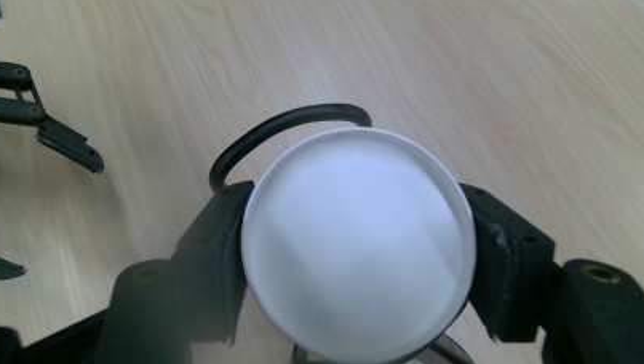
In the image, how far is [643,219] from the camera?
247 millimetres

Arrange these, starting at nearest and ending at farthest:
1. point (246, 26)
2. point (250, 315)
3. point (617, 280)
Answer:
point (617, 280)
point (250, 315)
point (246, 26)

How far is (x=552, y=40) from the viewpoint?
0.937 feet

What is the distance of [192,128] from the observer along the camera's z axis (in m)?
0.268

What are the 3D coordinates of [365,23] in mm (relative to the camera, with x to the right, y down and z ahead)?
(36, -134, 292)

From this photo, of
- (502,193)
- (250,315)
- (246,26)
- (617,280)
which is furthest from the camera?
(246,26)

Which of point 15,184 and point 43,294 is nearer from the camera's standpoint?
point 43,294

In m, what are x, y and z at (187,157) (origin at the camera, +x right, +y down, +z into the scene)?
(-0.102, -0.019, 0.262)

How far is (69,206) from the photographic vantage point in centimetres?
25.2

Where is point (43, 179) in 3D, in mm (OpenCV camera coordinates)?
(-211, -2, 258)

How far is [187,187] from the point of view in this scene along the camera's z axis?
25.5cm

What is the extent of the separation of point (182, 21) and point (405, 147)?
0.285 metres

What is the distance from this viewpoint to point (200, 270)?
68 millimetres

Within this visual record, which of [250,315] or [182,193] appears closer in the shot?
[250,315]

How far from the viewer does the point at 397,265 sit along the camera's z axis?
0.078 metres

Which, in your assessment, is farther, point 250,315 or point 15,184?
point 15,184

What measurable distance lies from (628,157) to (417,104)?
0.159m

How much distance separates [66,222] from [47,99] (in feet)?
0.350

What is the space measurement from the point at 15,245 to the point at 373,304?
0.288m

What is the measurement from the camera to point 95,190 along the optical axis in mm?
256

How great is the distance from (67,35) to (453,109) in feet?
1.073

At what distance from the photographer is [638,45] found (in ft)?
0.929

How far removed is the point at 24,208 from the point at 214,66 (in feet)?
0.584
